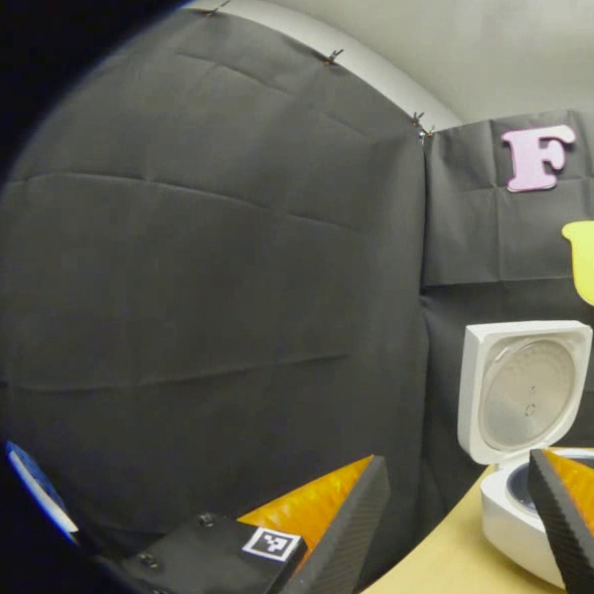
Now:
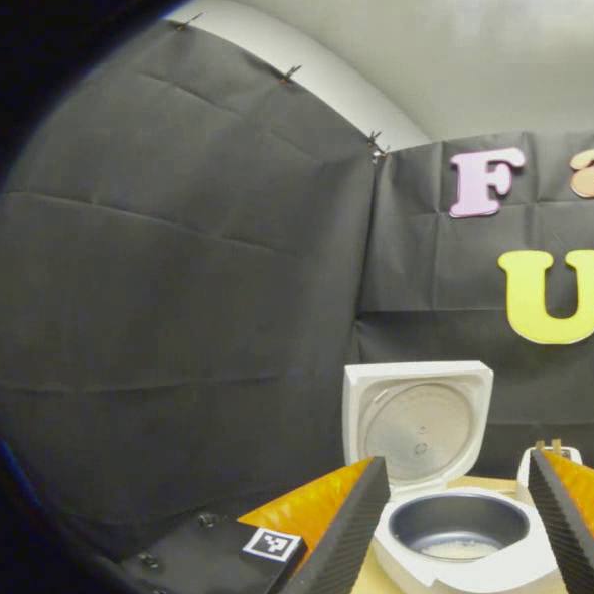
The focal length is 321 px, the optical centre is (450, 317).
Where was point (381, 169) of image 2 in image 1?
[430, 148]
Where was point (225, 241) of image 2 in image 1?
[290, 217]
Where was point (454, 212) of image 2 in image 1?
[512, 187]
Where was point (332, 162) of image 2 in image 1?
[384, 141]
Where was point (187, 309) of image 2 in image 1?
[256, 287]
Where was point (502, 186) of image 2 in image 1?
[557, 161]
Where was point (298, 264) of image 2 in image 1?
[363, 240]
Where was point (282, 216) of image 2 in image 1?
[344, 193]
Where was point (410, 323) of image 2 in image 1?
[477, 296]
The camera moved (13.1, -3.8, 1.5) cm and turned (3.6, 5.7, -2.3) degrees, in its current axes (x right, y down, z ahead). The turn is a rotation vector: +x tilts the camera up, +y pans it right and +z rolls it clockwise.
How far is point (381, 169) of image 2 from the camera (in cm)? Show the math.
Same point in image 1: (430, 148)
Lens distortion: too large to triangulate
Depth ≈ 137.1 cm
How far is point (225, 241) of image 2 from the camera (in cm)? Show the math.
Same point in image 1: (290, 217)
Lens distortion: too large to triangulate
Depth ≈ 69.7 cm
